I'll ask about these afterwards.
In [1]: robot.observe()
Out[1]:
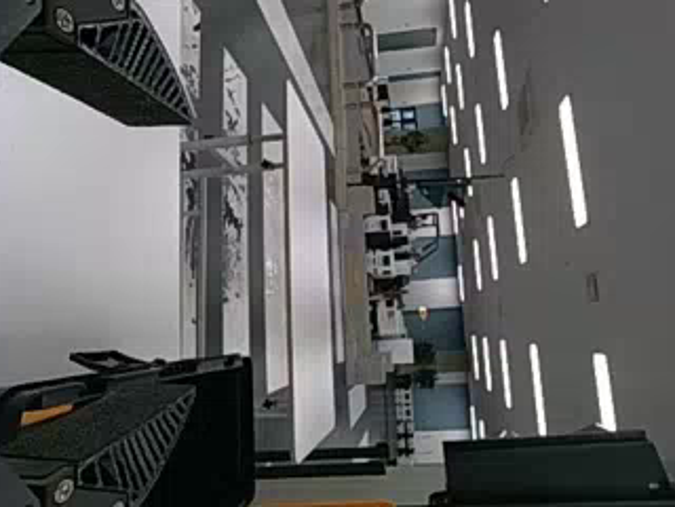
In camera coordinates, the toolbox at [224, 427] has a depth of 0.58 m.
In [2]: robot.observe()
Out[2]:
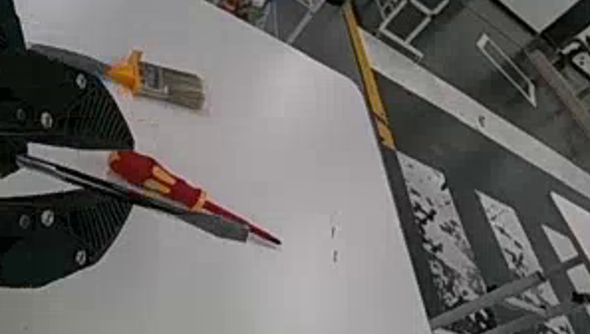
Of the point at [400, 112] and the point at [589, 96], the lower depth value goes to the point at [400, 112].
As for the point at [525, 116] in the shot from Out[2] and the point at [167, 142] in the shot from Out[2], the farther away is the point at [525, 116] in the shot from Out[2].
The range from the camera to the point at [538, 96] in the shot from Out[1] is 5.19 m.
